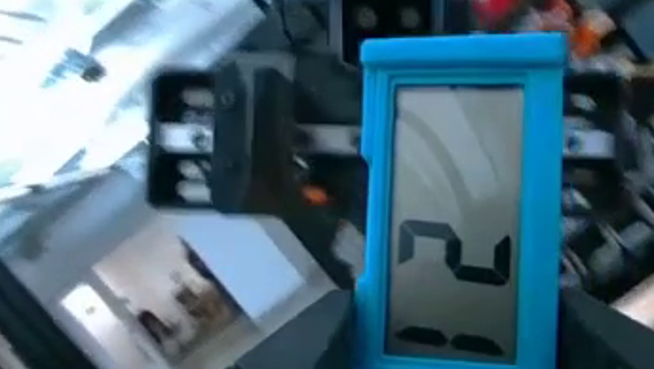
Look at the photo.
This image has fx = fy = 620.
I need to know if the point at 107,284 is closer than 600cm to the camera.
yes
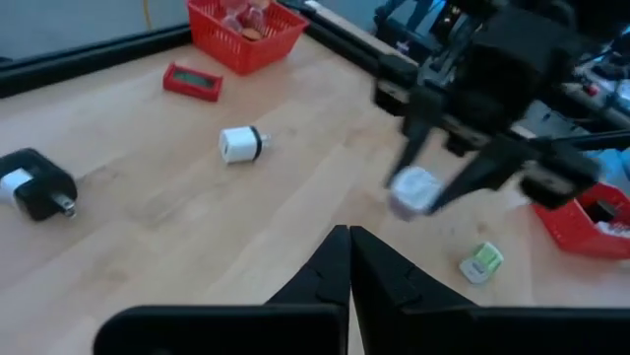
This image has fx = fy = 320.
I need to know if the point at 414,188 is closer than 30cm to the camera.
yes
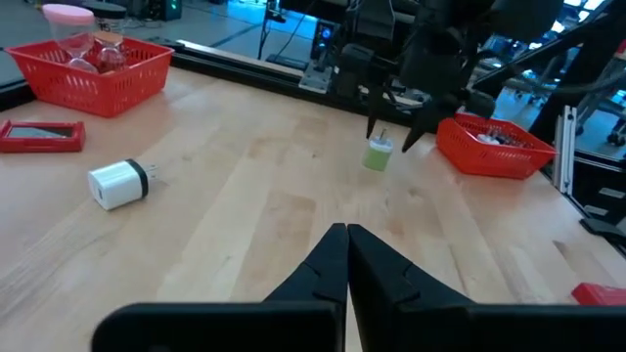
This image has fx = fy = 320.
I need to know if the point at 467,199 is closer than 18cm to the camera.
no
